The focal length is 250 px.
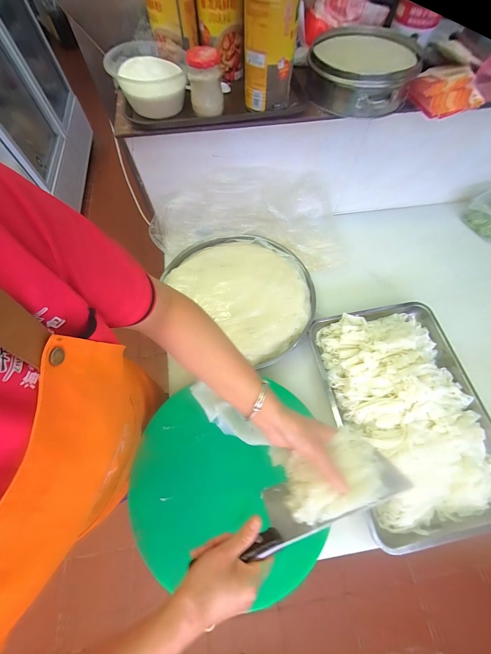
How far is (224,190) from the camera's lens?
662 mm

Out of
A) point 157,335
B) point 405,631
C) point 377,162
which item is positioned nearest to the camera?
point 157,335

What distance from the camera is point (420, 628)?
3.209ft

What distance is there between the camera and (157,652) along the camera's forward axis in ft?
0.82

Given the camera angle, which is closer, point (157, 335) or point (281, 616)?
point (157, 335)

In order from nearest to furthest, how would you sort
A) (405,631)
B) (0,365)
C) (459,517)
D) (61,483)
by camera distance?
(0,365)
(61,483)
(459,517)
(405,631)

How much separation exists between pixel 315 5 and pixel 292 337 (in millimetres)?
712

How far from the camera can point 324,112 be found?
537mm

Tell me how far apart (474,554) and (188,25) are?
6.254 feet

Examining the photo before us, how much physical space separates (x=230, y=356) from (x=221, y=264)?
1.273ft

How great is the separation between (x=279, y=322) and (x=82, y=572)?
1.36 meters

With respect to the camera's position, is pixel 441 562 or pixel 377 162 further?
pixel 441 562

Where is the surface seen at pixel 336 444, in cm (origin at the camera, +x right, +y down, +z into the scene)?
(14.2, 18.4, 39.2)

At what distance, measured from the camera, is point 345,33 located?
20.75 inches

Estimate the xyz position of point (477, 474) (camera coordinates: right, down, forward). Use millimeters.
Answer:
(466, 296, 503)

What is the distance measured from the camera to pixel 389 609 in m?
1.00

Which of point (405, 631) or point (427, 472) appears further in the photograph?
point (405, 631)

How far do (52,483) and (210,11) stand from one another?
850mm

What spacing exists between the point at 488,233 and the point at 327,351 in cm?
65.1

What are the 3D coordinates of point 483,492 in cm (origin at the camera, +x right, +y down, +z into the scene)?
(46.7, 32.5, 49.3)

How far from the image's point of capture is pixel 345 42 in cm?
53.0

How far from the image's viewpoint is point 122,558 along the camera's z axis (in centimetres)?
108.8

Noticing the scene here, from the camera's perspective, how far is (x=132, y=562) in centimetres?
109.2
